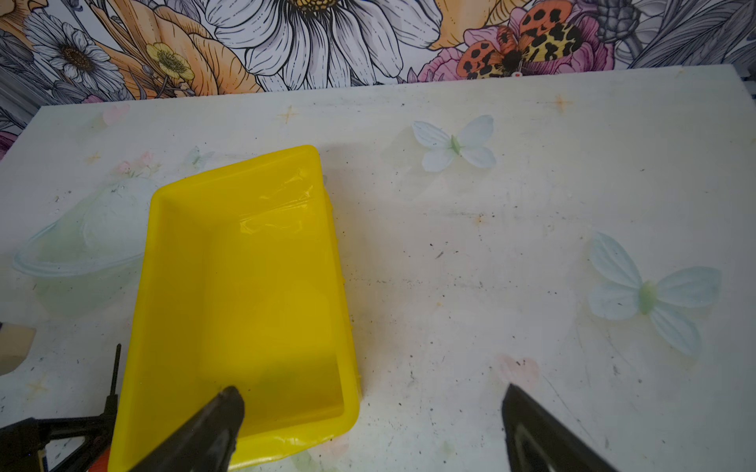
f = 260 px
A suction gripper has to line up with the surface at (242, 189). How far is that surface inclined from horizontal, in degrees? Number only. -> 87
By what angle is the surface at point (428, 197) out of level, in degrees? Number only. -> 0
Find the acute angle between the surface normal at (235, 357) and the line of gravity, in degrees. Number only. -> 0
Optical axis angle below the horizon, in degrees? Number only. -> 63
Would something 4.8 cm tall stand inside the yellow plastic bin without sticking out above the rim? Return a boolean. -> true
